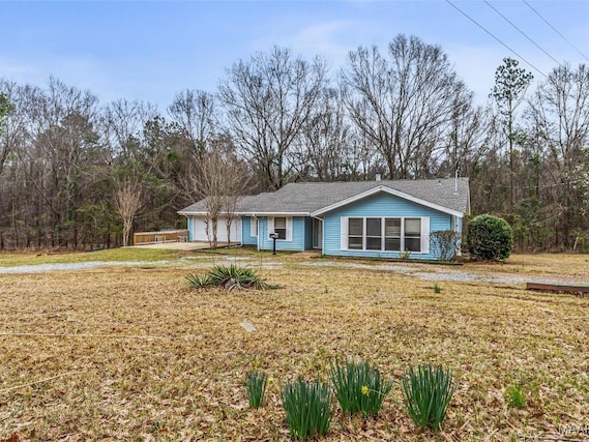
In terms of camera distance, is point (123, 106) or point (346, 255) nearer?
point (346, 255)

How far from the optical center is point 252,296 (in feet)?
24.9

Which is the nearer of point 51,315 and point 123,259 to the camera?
point 51,315

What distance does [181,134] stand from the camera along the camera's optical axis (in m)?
29.9

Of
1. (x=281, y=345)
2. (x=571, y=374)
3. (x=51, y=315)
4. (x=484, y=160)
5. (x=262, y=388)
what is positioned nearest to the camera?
(x=262, y=388)

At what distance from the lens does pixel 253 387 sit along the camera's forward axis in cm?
320

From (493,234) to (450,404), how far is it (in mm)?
13325

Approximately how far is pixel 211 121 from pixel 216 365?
93.2ft

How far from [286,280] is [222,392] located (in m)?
6.45

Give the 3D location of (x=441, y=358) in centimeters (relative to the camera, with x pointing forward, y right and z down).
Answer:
(425, 155, 145)

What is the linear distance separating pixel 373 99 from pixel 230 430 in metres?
27.0

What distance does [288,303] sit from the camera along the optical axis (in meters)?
7.05

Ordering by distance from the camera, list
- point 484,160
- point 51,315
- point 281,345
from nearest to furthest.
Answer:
1. point 281,345
2. point 51,315
3. point 484,160

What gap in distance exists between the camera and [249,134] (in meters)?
29.4

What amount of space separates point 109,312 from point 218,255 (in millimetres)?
10725

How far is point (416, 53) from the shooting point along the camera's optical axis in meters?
26.9

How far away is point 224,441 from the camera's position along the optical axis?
283 centimetres

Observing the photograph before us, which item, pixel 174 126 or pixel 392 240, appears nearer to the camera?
pixel 392 240

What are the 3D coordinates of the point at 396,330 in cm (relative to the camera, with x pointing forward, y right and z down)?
(531, 135, 145)

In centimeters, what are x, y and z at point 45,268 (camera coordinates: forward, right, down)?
(1350, -837, 160)

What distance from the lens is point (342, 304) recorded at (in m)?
7.00

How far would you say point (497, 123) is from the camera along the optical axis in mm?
25217

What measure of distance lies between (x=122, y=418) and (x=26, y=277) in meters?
9.70
